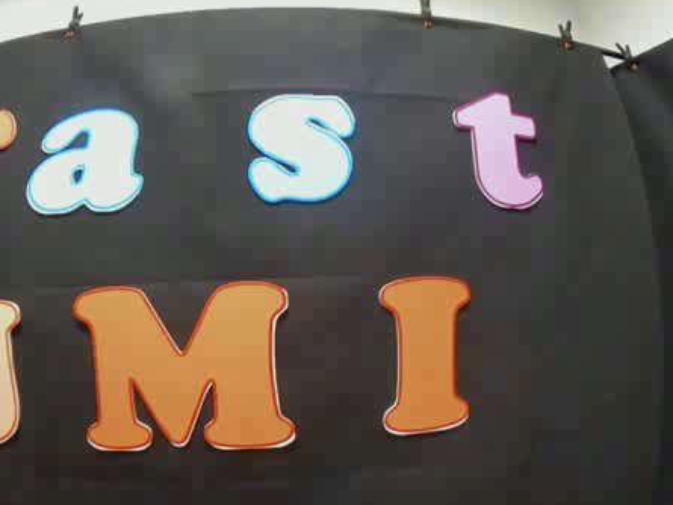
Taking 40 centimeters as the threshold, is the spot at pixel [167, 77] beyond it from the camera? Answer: Yes.
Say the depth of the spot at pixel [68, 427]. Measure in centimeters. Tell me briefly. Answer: From the viewpoint of this photo, the spot at pixel [68, 427] is 68.4 centimeters away.
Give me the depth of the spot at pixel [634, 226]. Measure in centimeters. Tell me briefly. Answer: From the viewpoint of this photo, the spot at pixel [634, 226] is 97.9 centimeters away.
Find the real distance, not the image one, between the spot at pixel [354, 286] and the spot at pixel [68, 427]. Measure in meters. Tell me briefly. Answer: From the spot at pixel [354, 286] to the spot at pixel [68, 427] it is 0.555 meters.
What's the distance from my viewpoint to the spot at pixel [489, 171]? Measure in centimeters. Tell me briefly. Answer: The spot at pixel [489, 171] sits 93.3 centimeters from the camera.
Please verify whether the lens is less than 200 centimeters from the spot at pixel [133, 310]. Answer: Yes.
